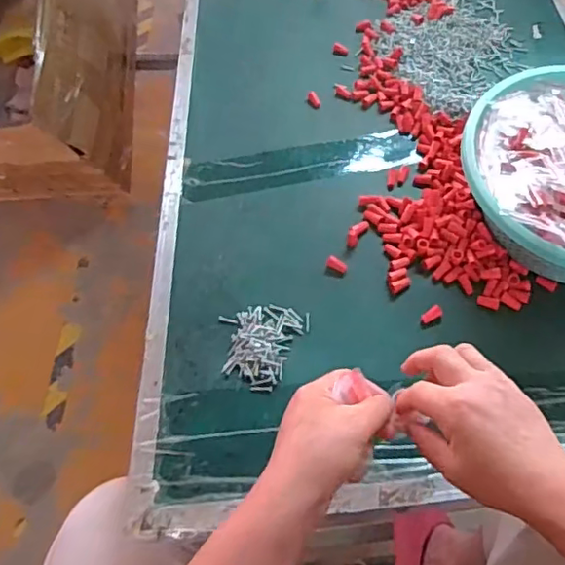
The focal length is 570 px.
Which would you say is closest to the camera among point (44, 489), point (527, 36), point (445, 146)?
point (445, 146)

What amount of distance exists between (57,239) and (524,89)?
1.299m

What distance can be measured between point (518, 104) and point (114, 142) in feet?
3.733

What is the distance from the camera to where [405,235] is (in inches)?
24.87

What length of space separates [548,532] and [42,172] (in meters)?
1.454

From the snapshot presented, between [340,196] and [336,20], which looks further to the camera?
[336,20]

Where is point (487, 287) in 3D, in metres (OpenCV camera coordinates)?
(0.221, 0.006, 0.597)

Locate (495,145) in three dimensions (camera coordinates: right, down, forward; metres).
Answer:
(0.232, -0.149, 0.585)

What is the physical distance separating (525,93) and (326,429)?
0.433 m

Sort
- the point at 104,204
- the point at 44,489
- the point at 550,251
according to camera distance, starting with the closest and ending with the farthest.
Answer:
1. the point at 550,251
2. the point at 44,489
3. the point at 104,204

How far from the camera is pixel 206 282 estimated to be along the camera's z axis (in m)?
0.651

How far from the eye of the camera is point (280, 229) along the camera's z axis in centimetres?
66.8

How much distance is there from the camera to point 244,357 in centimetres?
59.5

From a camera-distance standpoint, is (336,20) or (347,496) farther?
(336,20)

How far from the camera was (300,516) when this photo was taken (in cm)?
40.0

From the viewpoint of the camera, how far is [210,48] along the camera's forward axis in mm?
814

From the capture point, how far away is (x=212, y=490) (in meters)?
0.553

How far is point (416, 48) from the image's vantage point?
2.515ft

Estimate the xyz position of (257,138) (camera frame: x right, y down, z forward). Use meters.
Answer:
(-0.031, -0.189, 0.742)

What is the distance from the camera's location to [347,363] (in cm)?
58.6

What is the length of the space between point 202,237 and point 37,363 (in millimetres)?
918

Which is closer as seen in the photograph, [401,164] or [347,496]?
[347,496]

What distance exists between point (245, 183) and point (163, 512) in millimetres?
358
